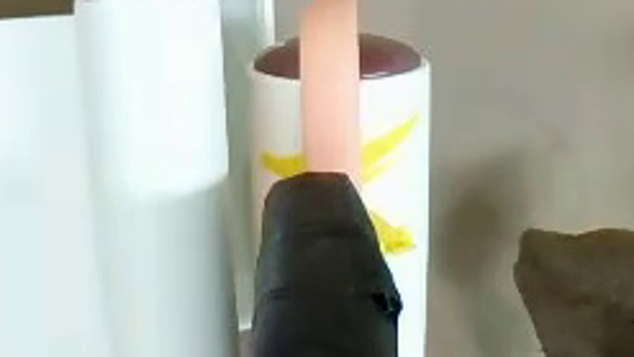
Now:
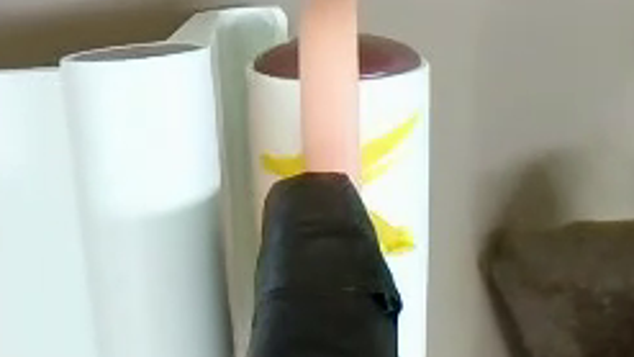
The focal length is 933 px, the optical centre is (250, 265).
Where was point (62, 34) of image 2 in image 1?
[56, 1]
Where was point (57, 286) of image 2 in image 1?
[60, 234]
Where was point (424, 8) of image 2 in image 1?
out of view
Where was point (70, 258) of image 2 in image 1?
[75, 205]
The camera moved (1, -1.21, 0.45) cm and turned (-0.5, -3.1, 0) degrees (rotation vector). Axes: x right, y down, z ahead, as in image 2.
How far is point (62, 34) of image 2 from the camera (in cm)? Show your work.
Same point in image 1: (56, 1)
Lens distortion: too large to triangulate
Estimated depth ≈ 23.3 cm
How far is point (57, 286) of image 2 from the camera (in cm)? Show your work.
Same point in image 1: (60, 234)
Lens distortion: small
With the camera's turn undone = (60, 234) rotated by (0.5, 3.1, 0) degrees = (112, 226)
Parallax in y = 226 - 286 = -60 px
Pixels from centre = 226 - 265 = -39 px
Depth = (focal length * move down - pixels from centre * move ahead) / parallax = (933 * (-1.21) - (-39) * 0.45) / (-60) = (-1128.93 - (-17.55)) / (-60) = -1111.38 / (-60) = 18.5 cm
